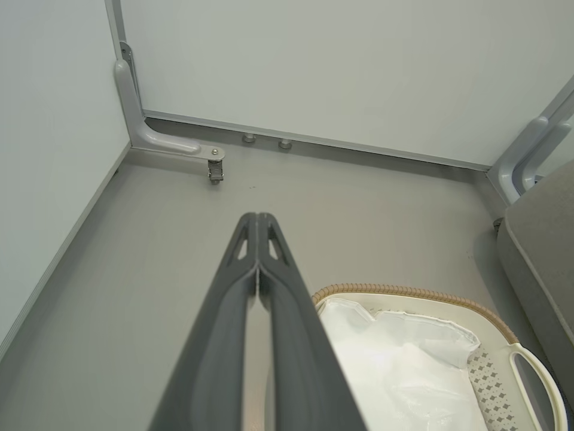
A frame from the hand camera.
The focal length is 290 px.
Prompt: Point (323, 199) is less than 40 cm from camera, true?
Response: no

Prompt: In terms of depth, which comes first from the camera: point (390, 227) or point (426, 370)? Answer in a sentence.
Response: Out of point (390, 227) and point (426, 370), closest to the camera is point (426, 370).

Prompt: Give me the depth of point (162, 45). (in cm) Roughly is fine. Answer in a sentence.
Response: The camera sees point (162, 45) at a depth of 55 cm.

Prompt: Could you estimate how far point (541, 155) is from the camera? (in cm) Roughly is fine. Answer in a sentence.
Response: The camera is separated from point (541, 155) by 75 cm.

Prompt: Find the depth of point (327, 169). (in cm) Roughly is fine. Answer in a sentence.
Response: The camera is separated from point (327, 169) by 72 cm.

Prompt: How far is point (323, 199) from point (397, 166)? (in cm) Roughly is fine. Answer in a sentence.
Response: The segment joining point (323, 199) and point (397, 166) has a length of 27 cm.

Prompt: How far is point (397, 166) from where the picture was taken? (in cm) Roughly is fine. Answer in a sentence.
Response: The depth of point (397, 166) is 80 cm.

